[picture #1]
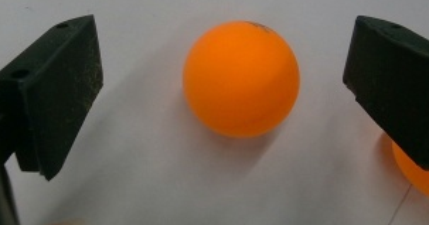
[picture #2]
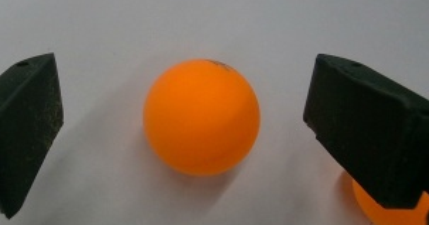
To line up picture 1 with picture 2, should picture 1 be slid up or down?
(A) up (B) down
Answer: B
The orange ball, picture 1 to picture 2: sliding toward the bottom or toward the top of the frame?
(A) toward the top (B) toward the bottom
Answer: B
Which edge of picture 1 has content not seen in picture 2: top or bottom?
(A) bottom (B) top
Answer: A
